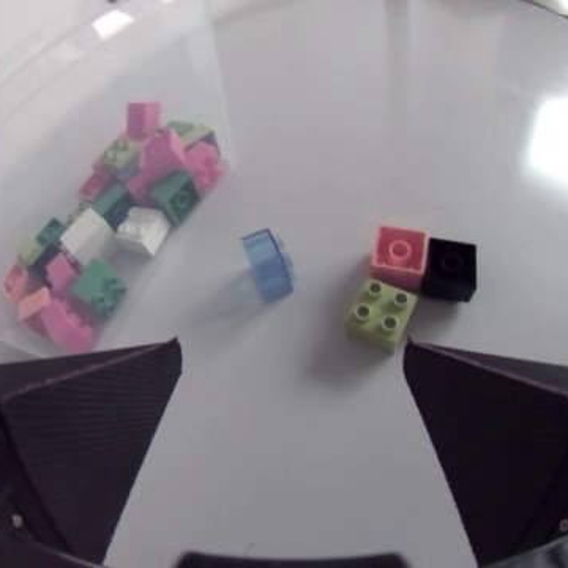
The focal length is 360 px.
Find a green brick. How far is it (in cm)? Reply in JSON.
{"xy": [385, 305], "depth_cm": 19.5}
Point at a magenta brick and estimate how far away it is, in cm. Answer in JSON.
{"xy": [142, 111], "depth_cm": 19.2}
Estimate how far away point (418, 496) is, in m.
0.148
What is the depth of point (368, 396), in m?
0.185
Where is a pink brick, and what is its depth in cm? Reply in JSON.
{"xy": [395, 269], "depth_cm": 20.3}
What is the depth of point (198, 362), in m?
0.213
